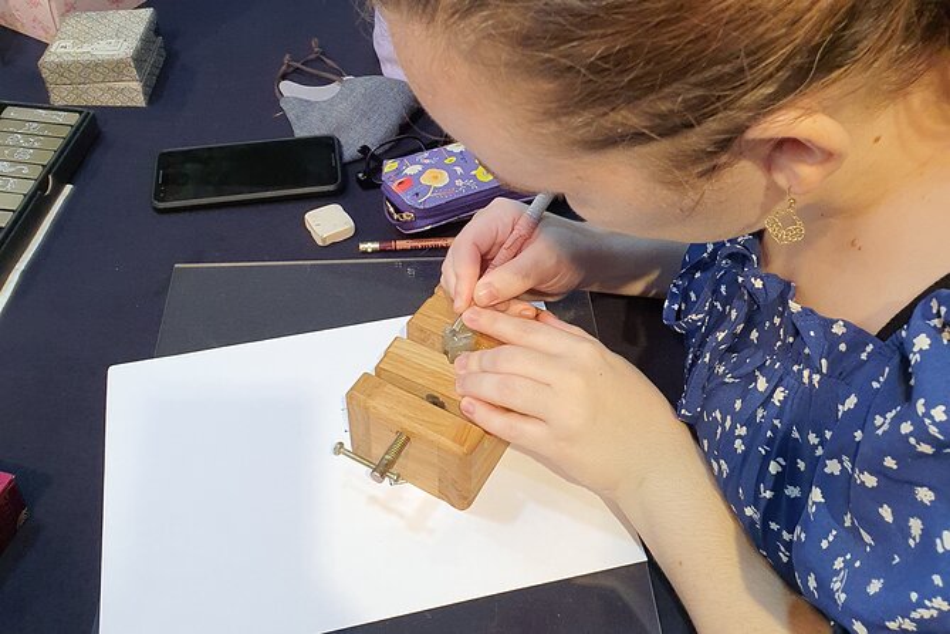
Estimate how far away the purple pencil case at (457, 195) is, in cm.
79.2
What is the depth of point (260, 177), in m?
0.84
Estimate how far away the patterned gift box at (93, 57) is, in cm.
90.4
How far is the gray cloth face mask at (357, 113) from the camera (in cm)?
88.0
